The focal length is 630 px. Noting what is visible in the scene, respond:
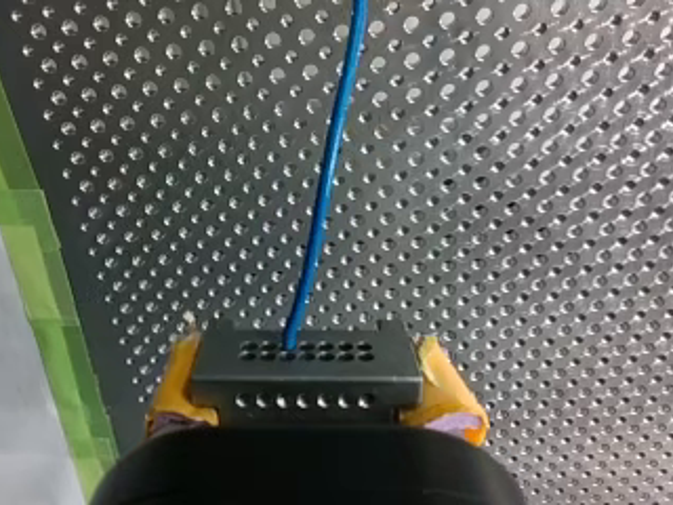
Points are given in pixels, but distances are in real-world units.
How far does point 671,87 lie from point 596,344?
186 mm

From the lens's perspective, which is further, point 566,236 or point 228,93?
point 566,236

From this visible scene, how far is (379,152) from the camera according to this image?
40.5cm

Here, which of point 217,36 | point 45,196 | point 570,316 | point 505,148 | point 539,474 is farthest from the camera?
point 539,474

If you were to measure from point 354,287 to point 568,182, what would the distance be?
0.16m

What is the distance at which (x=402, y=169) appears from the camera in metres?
0.41

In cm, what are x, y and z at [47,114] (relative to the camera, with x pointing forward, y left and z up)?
(39.8, 18.5, 8.8)

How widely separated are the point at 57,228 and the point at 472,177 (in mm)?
286

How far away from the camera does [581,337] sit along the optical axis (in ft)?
1.54

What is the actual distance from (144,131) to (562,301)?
0.31 meters

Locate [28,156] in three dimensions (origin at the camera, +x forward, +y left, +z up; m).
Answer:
(0.413, 0.205, 0.064)

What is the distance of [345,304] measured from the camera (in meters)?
0.46

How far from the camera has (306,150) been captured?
1.334 feet

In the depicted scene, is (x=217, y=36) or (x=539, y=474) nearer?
(x=217, y=36)

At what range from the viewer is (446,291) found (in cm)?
45.4

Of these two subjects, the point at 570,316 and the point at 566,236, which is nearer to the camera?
the point at 566,236

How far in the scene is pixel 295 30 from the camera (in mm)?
370

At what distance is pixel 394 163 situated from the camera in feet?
1.34

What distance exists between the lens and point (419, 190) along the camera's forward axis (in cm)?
41.6

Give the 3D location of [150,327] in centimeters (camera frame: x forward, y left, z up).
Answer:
(47.8, 14.3, -5.7)

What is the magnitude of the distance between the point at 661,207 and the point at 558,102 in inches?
3.98

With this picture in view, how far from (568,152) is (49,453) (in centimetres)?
49.4

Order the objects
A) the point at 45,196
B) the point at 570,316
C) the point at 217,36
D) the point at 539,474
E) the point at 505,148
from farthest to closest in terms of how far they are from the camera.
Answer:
1. the point at 539,474
2. the point at 570,316
3. the point at 45,196
4. the point at 505,148
5. the point at 217,36
